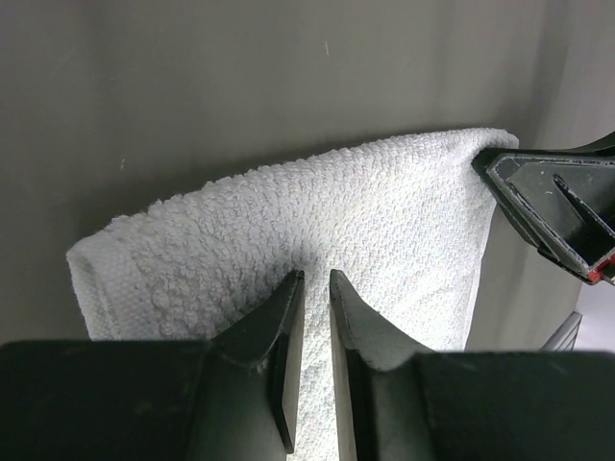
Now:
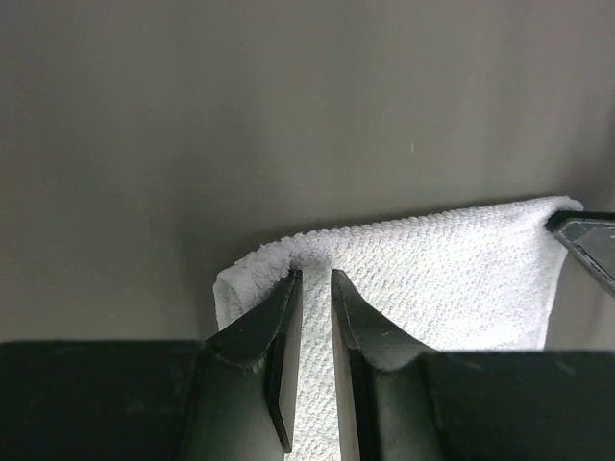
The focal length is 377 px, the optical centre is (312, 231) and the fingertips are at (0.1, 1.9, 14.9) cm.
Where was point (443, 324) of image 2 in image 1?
[377, 272]
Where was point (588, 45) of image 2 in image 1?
out of view
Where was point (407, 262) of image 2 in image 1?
[345, 206]
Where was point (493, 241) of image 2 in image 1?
[431, 175]
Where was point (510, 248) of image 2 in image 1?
[446, 183]
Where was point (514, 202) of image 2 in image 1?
[450, 130]
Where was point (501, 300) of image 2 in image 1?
[437, 241]
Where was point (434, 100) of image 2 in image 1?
out of view
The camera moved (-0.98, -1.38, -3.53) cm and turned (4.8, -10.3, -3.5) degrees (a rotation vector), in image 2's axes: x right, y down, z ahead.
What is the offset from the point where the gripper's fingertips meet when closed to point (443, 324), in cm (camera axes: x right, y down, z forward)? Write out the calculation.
Match in image 1: (377, 272)
Lens distortion: small, but there's too little parallax to triangulate reliably
Depth ≈ 20.6 cm
Right of the camera = (x - centre x) × depth / focal length = (443 - 312) × 20.6 / 377 = 7.2 cm
Down from the camera = (y - centre y) × depth / focal length = (324 - 231) × 20.6 / 377 = 5.1 cm
Offset = (right, down, depth) - fingertips = (7.2, 5.1, 20.6) - (0.1, 1.9, 14.9) = (7.1, 3.2, 5.7) cm
If I closed now, would that point be between the fingertips? no
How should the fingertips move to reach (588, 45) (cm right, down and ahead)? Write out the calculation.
Match in image 1: out of view, so can't triangulate
Depth ≈ 21.9 cm
Right of the camera ≈ 16.3 cm
Down from the camera ≈ -10.9 cm
Offset = (right, down, depth) - fingertips = (16.3, -10.9, 21.9) - (0.1, 1.9, 14.9) = (16.2, -12.8, 7.0) cm
If I closed now, would that point be between the fingertips? no
